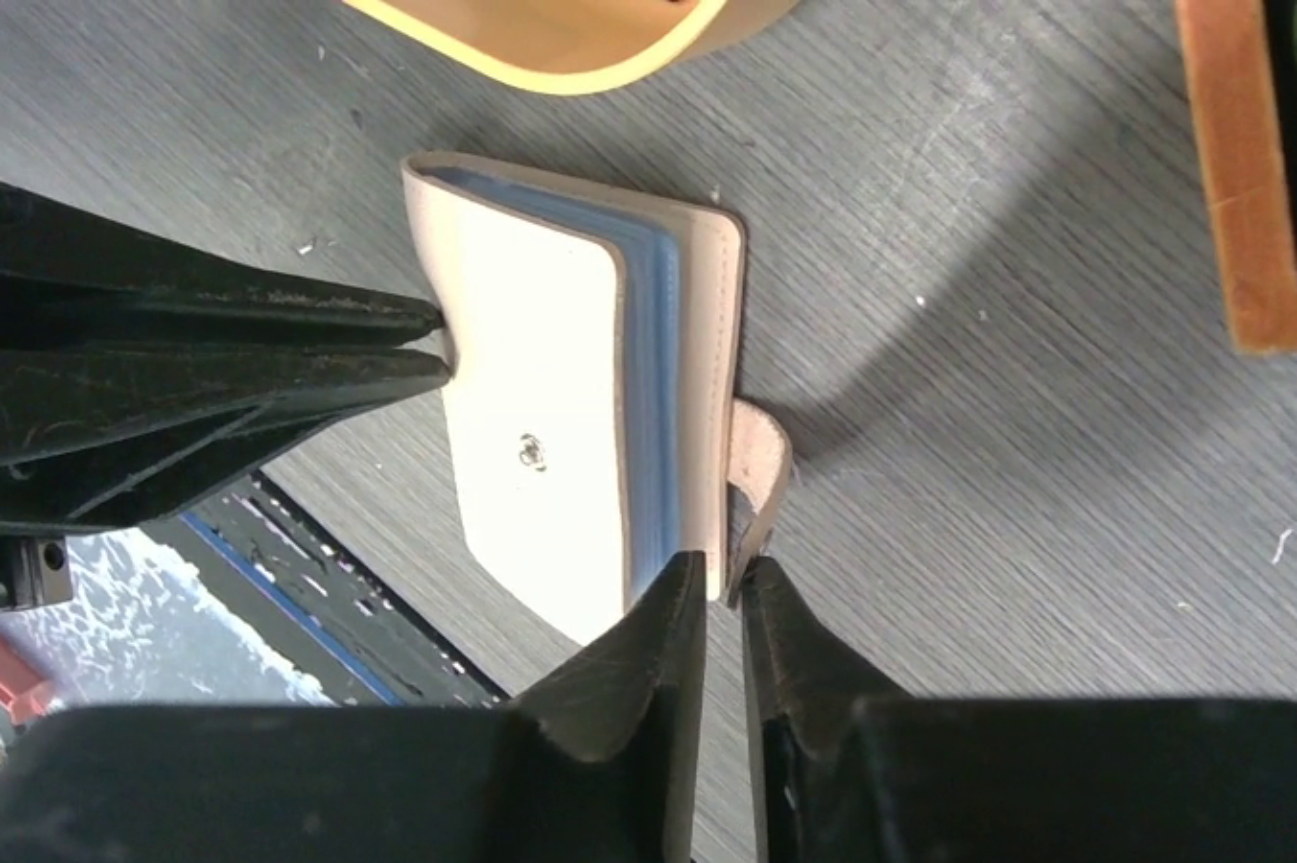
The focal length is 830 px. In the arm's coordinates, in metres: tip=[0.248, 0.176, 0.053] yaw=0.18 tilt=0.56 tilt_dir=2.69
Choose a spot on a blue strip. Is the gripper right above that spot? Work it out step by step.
Blue strip: pixel (240, 564)
Spot straight below the gripper: (812, 456)
Offset right in the picture ~ -0.258 m
Offset up in the picture ~ -0.126 m
Picture right, in the arm's axes = (cos(yaw), sin(yaw)) = (cos(0.18), sin(0.18)) = (0.984, 0.179)
Picture up, in the arm's axes = (-sin(yaw), cos(yaw)) = (-0.179, 0.984)
Move = offset right * picture right + offset up * picture up = -0.258 * (0.984, 0.179) + (-0.126) * (-0.179, 0.984) = (-0.231, -0.170) m
Goal = tip + move = (0.248, 0.176) + (-0.231, -0.170) = (0.017, 0.006) m
Length of the move = sqrt((-0.231)**2 + (-0.170)**2) = 0.287 m
Lined up (within 0.02 m)? 0.287 >= 0.02, so no
